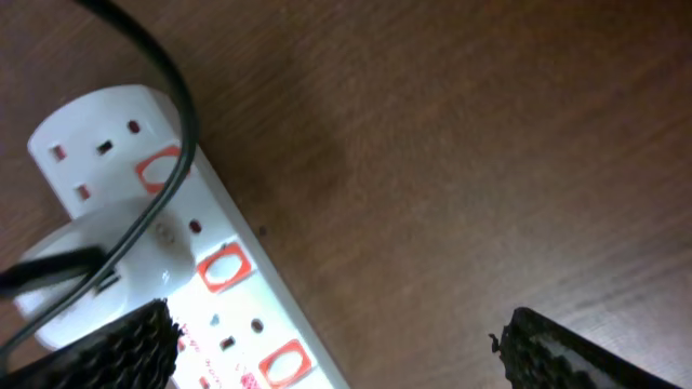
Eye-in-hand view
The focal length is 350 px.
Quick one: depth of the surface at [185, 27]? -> 18.8 centimetres
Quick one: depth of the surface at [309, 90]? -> 18.3 centimetres
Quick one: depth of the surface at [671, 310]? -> 16.9 centimetres
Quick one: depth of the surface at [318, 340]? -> 18.0 centimetres
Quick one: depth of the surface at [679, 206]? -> 16.6 centimetres
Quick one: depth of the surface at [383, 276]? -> 18.4 centimetres
